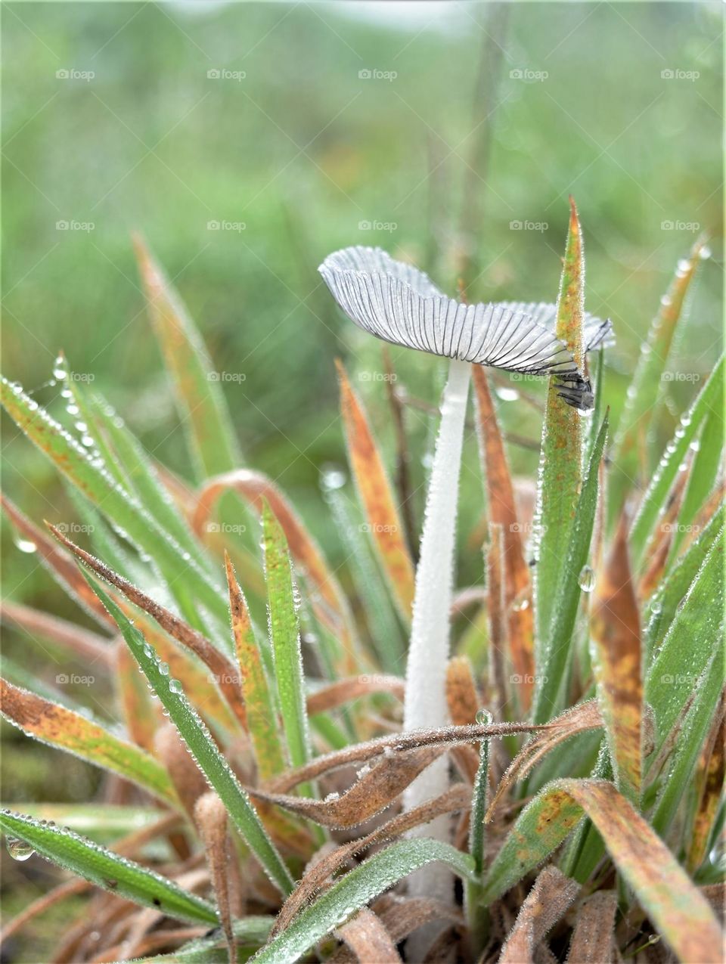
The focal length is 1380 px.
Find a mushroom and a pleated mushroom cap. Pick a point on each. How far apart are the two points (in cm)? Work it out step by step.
Mushroom: at (463, 343), depth ≈ 11.7 cm
Pleated mushroom cap: at (454, 321), depth ≈ 11.3 cm
Difference in the image plane ≈ 0.2 cm
Depth difference = 11.7 − 11.3 = 0.4 cm
Distance = √(difference in the image plane² + depth difference²) = √(0.2² + 0.4²) = 0.4 cm
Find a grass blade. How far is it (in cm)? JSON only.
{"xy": [561, 449], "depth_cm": 12.7}
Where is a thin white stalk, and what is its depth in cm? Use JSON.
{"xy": [434, 617], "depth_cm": 13.1}
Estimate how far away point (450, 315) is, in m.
0.113
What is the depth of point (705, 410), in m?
0.144
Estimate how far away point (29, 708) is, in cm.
13.4
